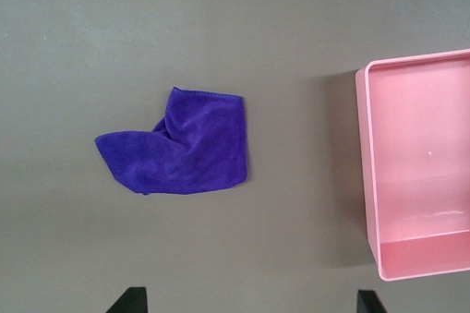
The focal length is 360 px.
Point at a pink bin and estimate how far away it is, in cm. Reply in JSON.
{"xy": [452, 121], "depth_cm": 57.6}
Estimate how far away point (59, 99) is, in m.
0.559
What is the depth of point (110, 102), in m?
0.563
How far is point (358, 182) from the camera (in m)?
0.600
